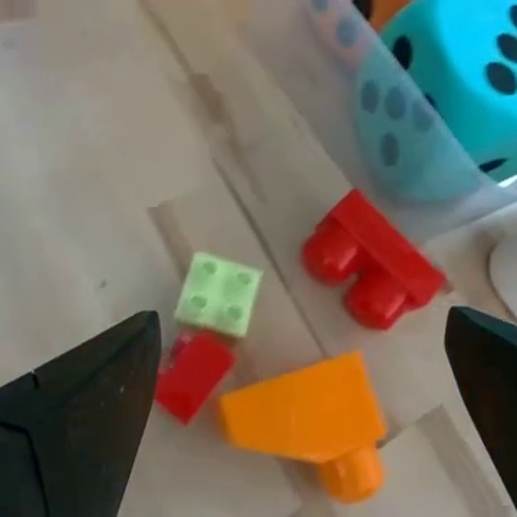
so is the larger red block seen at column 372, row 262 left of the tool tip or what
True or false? false
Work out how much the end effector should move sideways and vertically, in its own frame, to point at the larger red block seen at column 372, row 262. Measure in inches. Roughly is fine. 1 to the right / 1 down
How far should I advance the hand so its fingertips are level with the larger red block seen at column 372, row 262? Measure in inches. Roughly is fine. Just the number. 4
